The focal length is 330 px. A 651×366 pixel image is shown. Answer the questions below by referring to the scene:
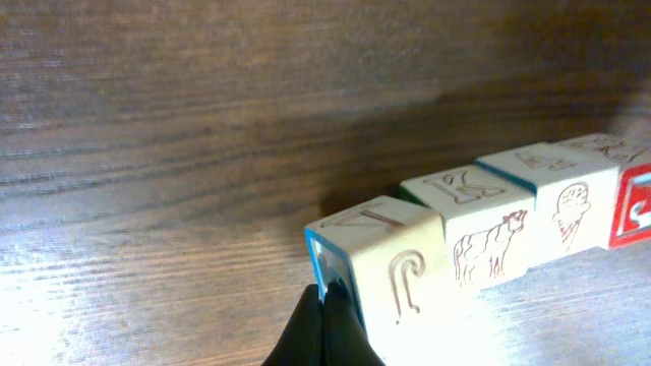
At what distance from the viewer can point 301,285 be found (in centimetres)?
12.3

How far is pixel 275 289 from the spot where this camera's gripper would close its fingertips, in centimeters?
3.1

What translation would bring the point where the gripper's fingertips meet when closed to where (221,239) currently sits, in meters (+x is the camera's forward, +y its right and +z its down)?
(0.014, -0.034, -0.015)

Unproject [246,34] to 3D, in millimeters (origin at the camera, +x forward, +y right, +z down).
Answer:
(90, -22, -41)

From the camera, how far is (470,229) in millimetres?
94

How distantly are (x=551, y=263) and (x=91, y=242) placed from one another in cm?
18.6

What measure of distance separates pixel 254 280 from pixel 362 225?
0.047m

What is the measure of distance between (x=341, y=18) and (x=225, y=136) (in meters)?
0.048

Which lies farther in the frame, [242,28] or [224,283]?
[224,283]

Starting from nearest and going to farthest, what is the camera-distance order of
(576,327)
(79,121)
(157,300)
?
(79,121), (157,300), (576,327)

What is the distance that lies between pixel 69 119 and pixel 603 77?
179 mm

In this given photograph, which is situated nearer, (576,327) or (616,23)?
(616,23)

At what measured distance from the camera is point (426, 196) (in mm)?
105

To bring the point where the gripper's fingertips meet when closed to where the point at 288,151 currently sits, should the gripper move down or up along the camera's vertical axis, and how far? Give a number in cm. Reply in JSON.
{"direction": "up", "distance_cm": 4.4}

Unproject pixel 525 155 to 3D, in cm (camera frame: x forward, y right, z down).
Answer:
(11.7, 7.1, -1.0)

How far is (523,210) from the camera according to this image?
9.7 centimetres

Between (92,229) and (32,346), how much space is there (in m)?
0.046

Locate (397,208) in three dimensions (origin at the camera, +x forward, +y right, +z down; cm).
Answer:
(10.2, 2.2, 0.8)

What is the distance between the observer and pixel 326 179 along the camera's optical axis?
111 millimetres

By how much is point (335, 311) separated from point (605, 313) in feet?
0.614

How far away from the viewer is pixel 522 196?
97mm

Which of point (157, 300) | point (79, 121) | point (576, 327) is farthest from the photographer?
point (576, 327)

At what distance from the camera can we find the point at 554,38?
113 mm

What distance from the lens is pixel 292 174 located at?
0.107 meters

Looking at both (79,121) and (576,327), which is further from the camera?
(576,327)

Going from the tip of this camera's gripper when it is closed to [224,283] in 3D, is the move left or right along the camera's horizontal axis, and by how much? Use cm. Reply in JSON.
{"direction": "left", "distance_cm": 3.5}

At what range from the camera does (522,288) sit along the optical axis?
6.07 inches
